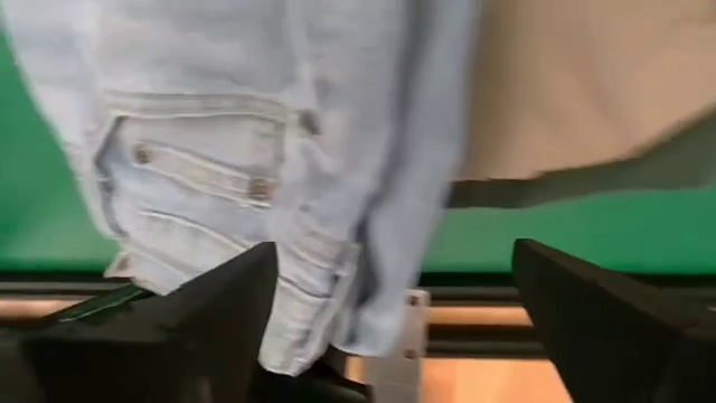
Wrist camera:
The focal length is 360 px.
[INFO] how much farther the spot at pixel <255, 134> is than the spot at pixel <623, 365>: 9.1 cm
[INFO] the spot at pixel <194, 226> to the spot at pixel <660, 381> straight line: 18.9 cm
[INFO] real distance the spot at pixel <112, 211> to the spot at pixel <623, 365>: 23.3 cm
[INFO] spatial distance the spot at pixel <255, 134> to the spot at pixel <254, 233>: 5.0 cm
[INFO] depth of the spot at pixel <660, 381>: 6.1 cm
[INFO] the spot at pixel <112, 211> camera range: 20.3 cm
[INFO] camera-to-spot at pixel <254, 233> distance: 17.9 cm
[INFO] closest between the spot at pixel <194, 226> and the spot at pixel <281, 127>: the spot at pixel <281, 127>
